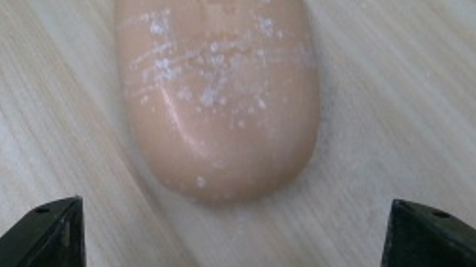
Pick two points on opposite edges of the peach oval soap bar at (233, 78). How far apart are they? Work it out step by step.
Actual size ~ 5.5 cm
Edges: (123, 86), (317, 73)
Size in the image = sqrt((317 - 123)**2 + (86 - 73)**2) = 194 px
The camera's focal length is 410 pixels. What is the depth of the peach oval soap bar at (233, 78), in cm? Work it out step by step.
Distance from the camera = focal length * actual size / size in the image = 410 * 5.5 / 194 = 11.6 cm
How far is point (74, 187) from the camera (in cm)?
13.5
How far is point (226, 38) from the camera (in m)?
0.111
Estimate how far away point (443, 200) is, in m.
0.130
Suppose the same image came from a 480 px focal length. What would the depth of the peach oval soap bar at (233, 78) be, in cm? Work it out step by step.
Distance from the camera = focal length * actual size / size in the image = 480 * 5.5 / 194 = 13.6 cm
